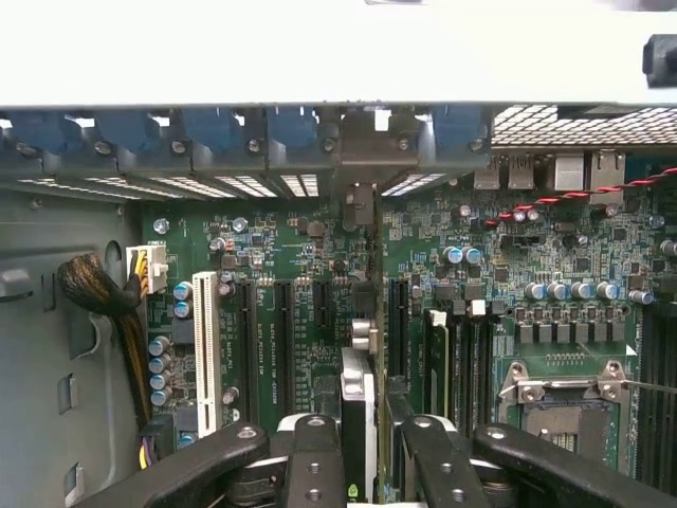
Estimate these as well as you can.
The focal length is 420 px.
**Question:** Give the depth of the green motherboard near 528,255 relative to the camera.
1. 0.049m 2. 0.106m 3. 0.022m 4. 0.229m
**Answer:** 4.

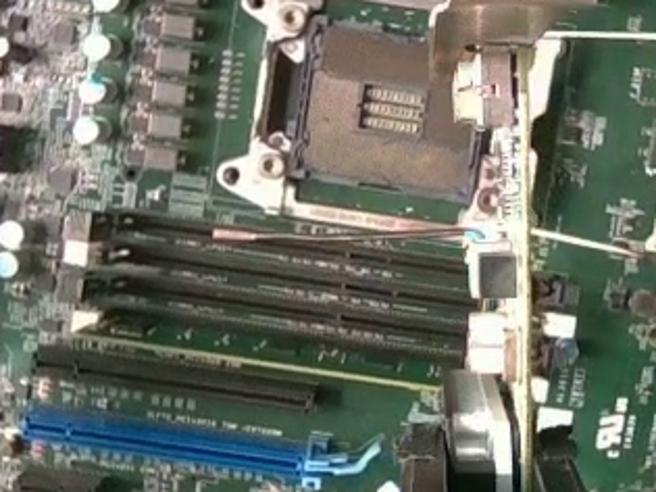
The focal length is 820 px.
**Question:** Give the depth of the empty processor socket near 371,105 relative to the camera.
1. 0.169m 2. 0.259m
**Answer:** 2.

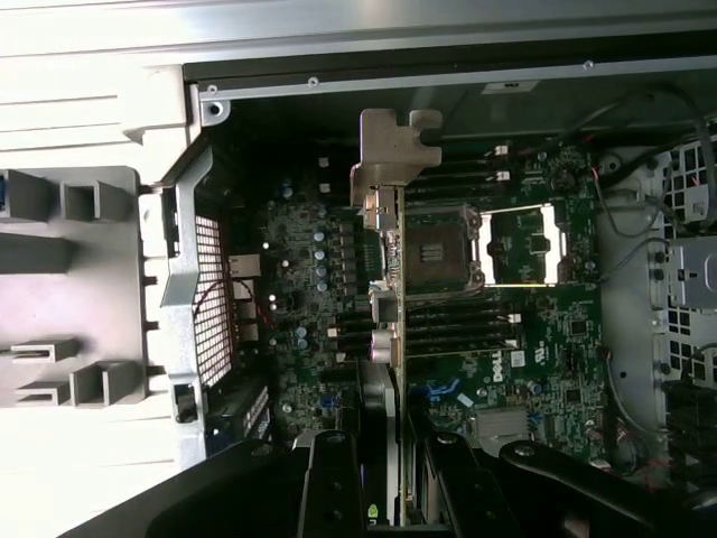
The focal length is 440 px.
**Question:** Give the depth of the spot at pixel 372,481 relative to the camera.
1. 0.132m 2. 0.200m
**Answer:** 1.

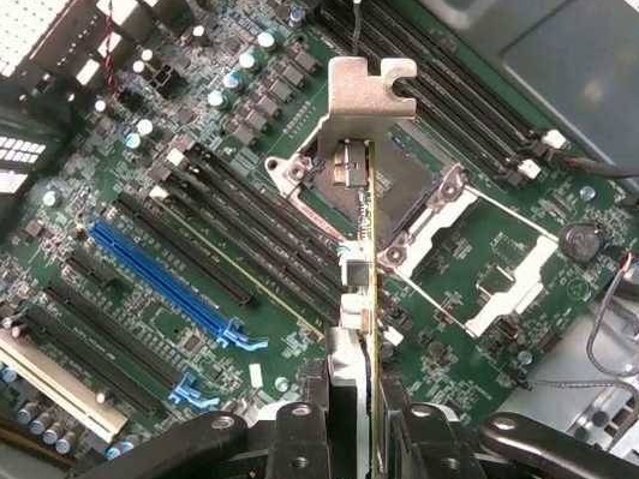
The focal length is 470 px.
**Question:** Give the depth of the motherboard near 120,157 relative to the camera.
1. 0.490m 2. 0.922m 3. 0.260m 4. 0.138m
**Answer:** 3.

